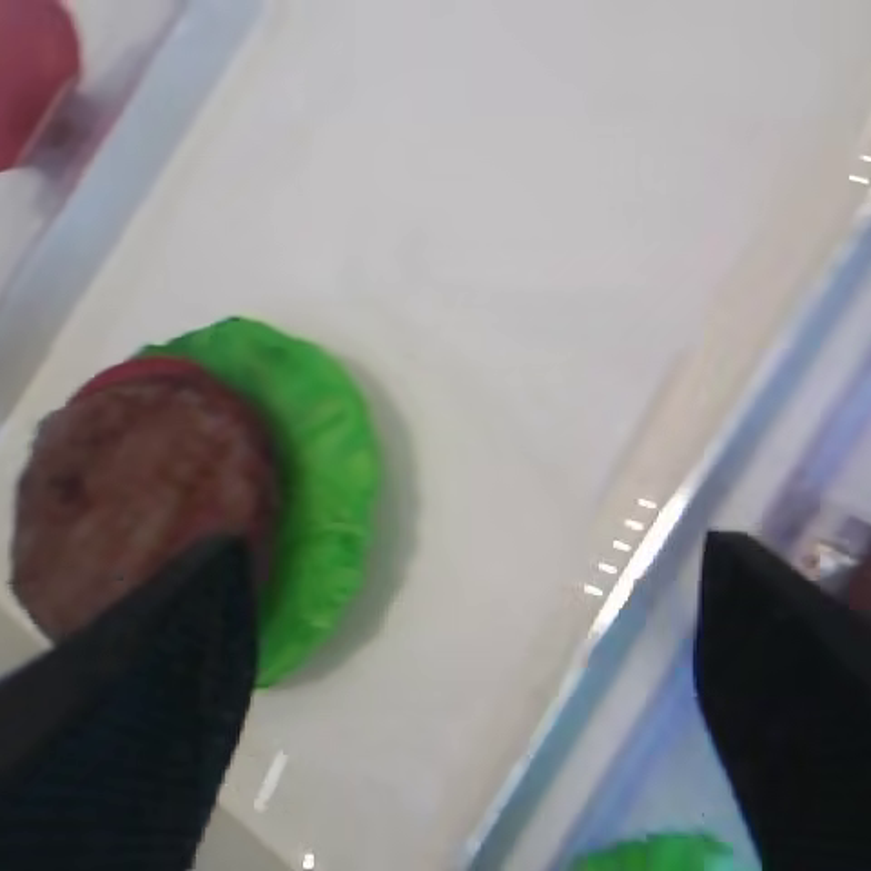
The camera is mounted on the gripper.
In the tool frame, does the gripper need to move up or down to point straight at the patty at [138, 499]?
down

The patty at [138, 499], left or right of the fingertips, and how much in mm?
left 101

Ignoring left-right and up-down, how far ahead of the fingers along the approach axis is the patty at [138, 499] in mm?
136

